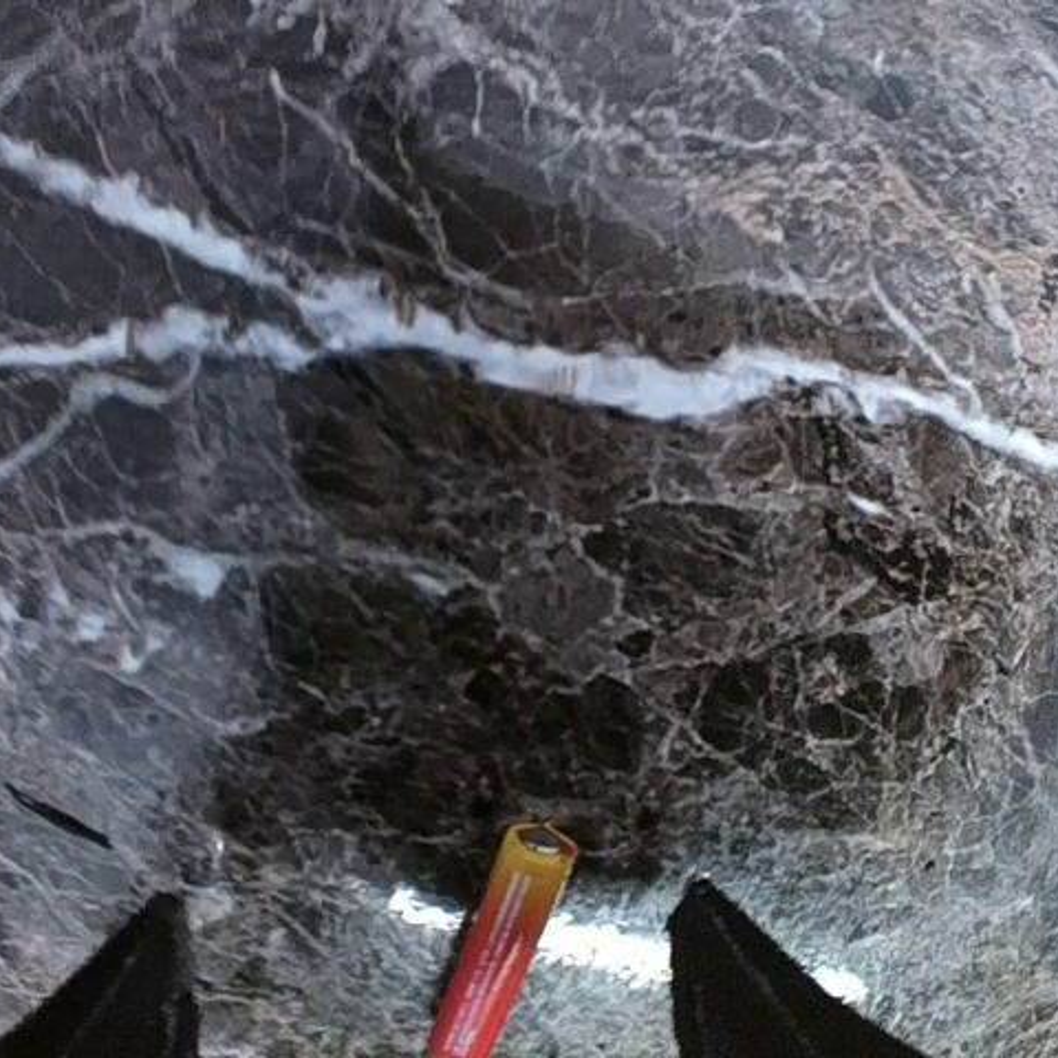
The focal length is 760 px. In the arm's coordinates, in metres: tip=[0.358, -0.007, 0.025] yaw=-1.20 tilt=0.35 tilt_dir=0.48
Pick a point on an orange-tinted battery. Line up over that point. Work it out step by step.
Orange-tinted battery: pixel (536, 858)
Where the gripper would land: (438, 890)
Error right in the image: about 0.013 m
Error up in the image: about 0.010 m
Image right, in the arm's axes = (cos(yaw), sin(yaw)) = (cos(-1.20), sin(-1.20)) = (0.362, -0.932)
Image up, in the arm's axes = (-sin(yaw), cos(yaw)) = (0.932, 0.362)
Move = error right * image right + error up * image up = 0.013 * (0.362, -0.932) + 0.010 * (0.932, 0.362) = (0.014, -0.008) m
Goal = tip + move = (0.358, -0.007) + (0.014, -0.008) = (0.372, -0.015) m
Distance to move = sqrt(0.014^2 + (-0.008)^2) = 0.016 m
Lined up before the move (within 0.02 m)? 0.016 < 0.02, so yes
